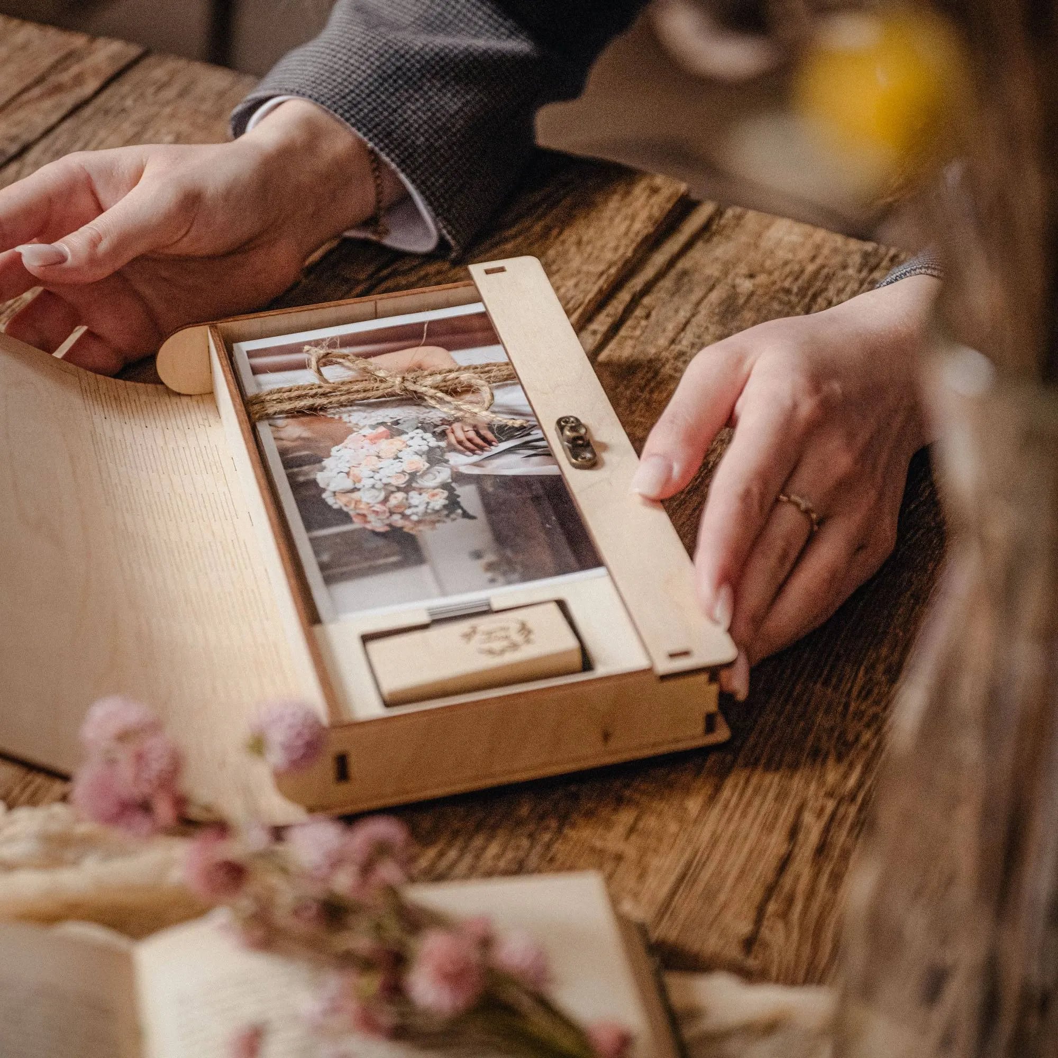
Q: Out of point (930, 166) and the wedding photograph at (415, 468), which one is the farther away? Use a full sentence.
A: Between point (930, 166) and the wedding photograph at (415, 468), the more distant from the lens is the wedding photograph at (415, 468).
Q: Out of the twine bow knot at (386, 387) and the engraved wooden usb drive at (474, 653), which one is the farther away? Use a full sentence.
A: Between the twine bow knot at (386, 387) and the engraved wooden usb drive at (474, 653), the more distant from the lens is the twine bow knot.
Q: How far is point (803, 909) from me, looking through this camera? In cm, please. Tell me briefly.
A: The z-distance from the camera to point (803, 909) is 55.1 cm.
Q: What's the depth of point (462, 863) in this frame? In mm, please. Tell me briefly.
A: The distance from the camera to point (462, 863) is 559 mm.
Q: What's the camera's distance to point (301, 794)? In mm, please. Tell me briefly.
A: Point (301, 794) sits 550 mm from the camera.
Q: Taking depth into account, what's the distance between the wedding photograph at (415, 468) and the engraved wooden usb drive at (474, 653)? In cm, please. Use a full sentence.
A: The direct distance between the wedding photograph at (415, 468) and the engraved wooden usb drive at (474, 653) works out to 9.4 cm.
